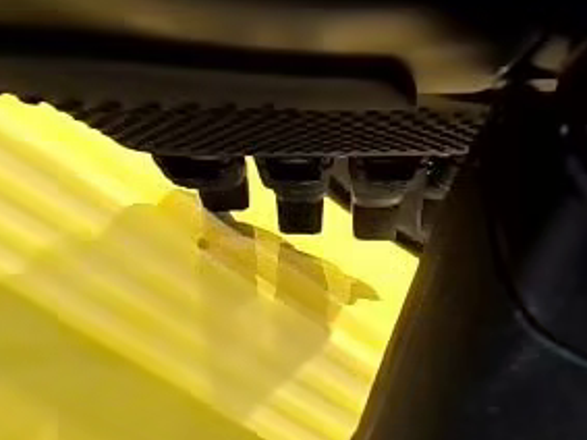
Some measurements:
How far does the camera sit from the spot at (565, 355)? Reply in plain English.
It's 6.3 cm away.
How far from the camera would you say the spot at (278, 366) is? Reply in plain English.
It's 13.4 cm away.
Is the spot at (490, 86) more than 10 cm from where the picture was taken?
No.
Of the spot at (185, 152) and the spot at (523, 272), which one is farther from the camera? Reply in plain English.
That's the spot at (185, 152).
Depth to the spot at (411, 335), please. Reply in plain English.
Looks like 7.5 cm.
